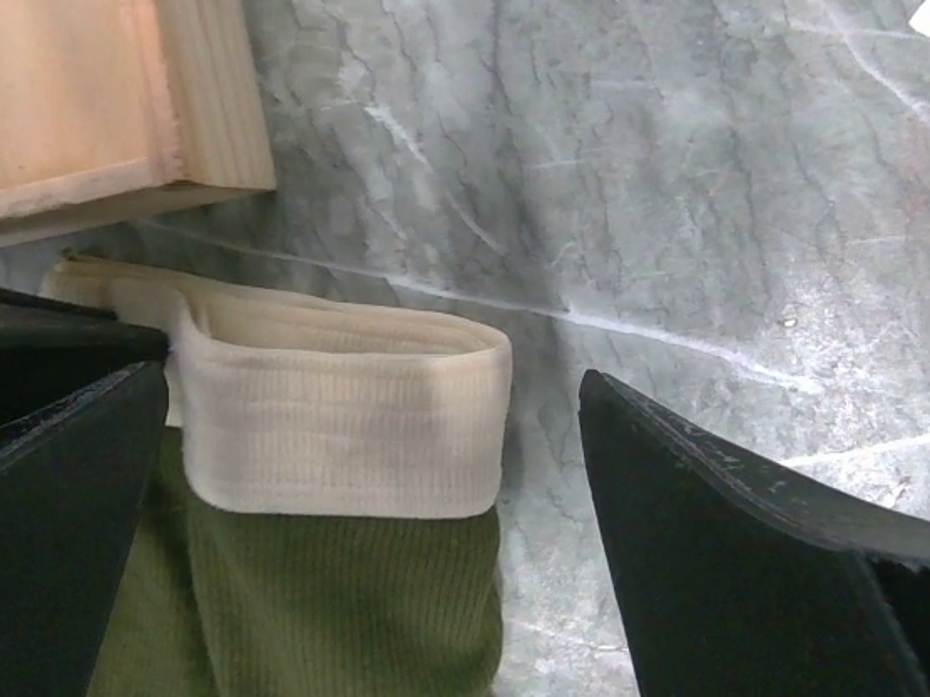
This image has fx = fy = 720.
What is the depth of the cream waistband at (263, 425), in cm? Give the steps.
True size ≈ 5.1 cm
Endpoints: (250, 512), (285, 292)
Size in the image = sqrt((285 - 250)^2 + (512 - 292)^2) = 223 px
Depth = focal length * true size / size in the image = 720 * 5.1 / 223 = 16.5 cm
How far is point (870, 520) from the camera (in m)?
0.076
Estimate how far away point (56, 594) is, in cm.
10.4
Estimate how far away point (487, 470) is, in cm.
15.9
